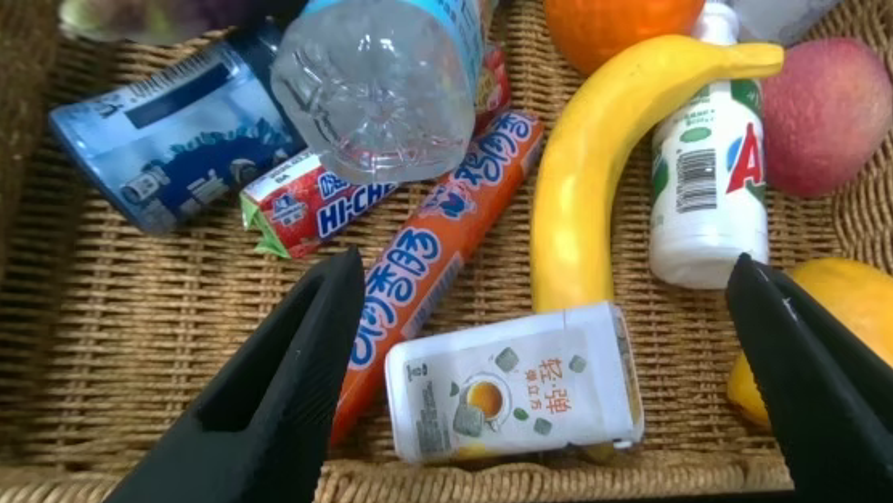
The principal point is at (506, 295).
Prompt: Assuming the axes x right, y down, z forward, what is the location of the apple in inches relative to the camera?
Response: (5.9, -3.6, 9.5)

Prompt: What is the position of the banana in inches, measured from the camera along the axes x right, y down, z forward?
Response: (1.2, -1.9, 8.4)

